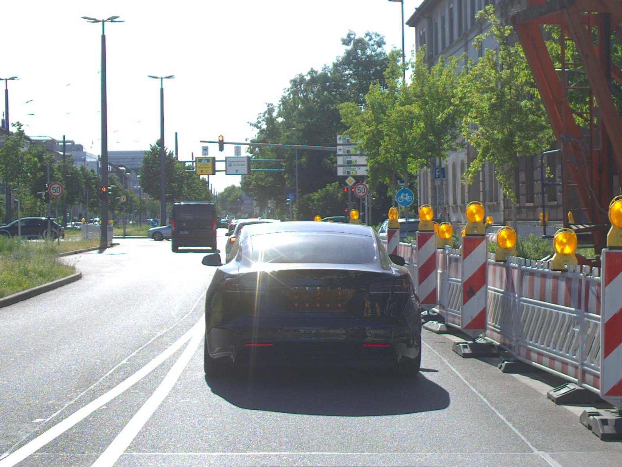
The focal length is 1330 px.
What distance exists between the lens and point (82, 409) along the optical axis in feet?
33.9

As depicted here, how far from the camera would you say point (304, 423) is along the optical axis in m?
9.87

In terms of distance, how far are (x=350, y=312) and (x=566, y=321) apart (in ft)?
6.46

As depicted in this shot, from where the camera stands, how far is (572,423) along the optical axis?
9956mm

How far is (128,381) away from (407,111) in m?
31.7

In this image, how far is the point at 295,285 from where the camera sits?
11.1 metres

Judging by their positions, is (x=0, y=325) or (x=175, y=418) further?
(x=0, y=325)

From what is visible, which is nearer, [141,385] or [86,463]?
[86,463]

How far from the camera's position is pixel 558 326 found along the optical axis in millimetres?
11937

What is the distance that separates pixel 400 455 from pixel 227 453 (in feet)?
3.64

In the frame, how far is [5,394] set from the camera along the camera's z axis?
11.1 m

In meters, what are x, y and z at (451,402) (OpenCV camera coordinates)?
(1.16, 1.38, 10.92)

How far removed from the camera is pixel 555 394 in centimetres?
1152

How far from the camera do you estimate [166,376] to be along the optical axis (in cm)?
1240

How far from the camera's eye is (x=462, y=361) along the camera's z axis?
46.6 feet

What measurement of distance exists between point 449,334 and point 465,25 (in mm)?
47539

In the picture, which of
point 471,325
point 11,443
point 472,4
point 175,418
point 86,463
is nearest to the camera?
point 86,463

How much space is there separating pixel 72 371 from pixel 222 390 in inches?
71.1

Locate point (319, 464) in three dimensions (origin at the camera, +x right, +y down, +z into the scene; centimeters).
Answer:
(5, 142, 826)

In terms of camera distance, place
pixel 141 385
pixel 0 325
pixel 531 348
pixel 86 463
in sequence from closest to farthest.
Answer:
1. pixel 86 463
2. pixel 141 385
3. pixel 531 348
4. pixel 0 325

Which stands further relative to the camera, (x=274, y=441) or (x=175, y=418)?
(x=175, y=418)

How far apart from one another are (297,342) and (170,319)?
8307mm

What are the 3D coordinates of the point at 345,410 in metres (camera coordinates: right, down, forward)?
(0.27, 1.38, 10.48)
